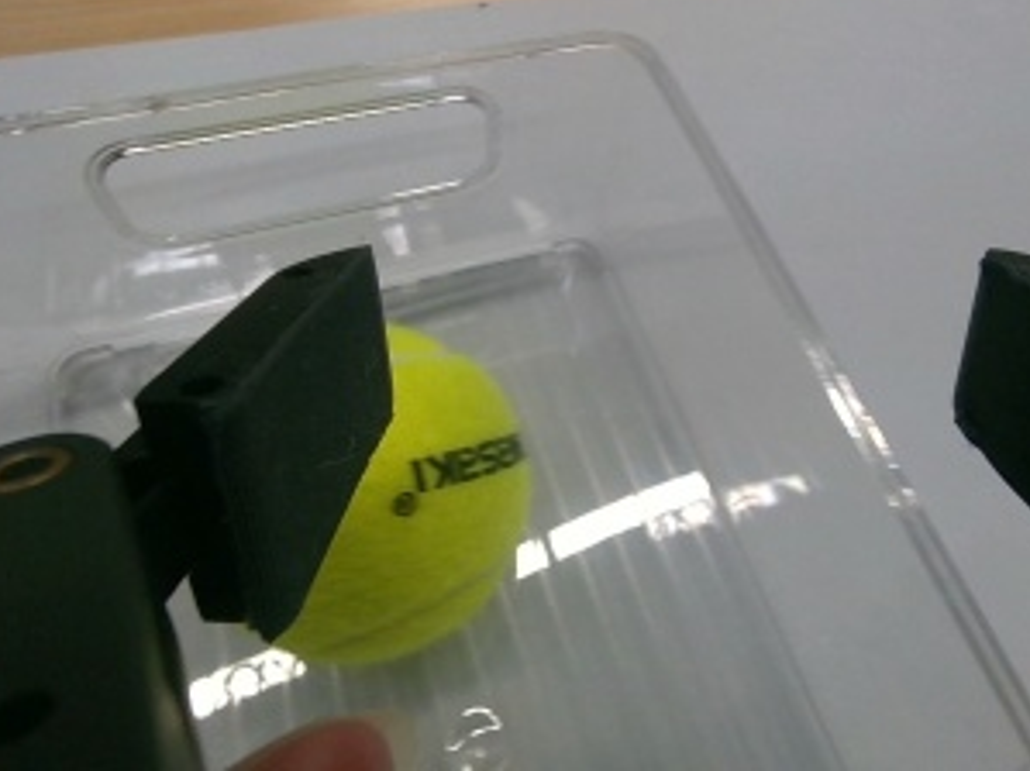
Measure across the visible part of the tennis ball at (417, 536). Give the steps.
True span: about 5.7 cm
Edge pixels: (374, 658), (478, 366)
Span in the image = sqrt((478 - 374)^2 + (658 - 366)^2) = 310 px
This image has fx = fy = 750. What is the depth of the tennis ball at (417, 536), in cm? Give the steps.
Depth = focal length * true span / span in the image = 750 * 5.7 / 310 = 13.8 cm
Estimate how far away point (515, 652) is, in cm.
17.3
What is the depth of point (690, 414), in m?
0.212
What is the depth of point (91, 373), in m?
0.193
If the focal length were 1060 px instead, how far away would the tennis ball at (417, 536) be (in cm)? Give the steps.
Depth = focal length * true span / span in the image = 1060 * 5.7 / 310 = 19.5 cm
